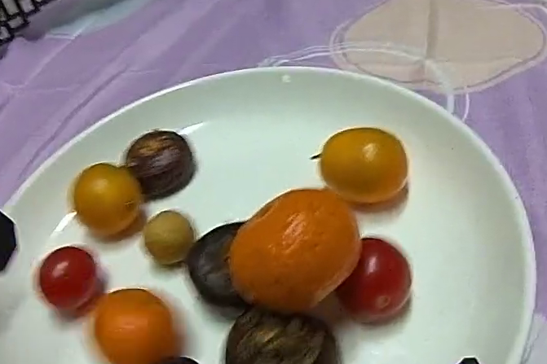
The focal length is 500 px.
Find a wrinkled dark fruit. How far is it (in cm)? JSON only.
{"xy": [279, 358], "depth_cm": 16.1}
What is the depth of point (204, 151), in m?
0.27
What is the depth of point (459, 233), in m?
0.20
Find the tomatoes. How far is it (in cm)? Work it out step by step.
Location: (377, 278)
Edge pixels: (359, 321), (397, 247)
Apparent span = √((397 − 359)² + (321 − 247)²) = 83 px
Physical span ≈ 3.0 cm
Distance from the camera = focal length × physical span / apparent span = 500 × 3.0 / 83 = 18.1 cm
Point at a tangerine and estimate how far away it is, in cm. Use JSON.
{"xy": [293, 260], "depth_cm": 15.5}
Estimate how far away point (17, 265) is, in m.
0.22
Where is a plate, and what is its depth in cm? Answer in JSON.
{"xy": [493, 216], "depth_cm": 19.3}
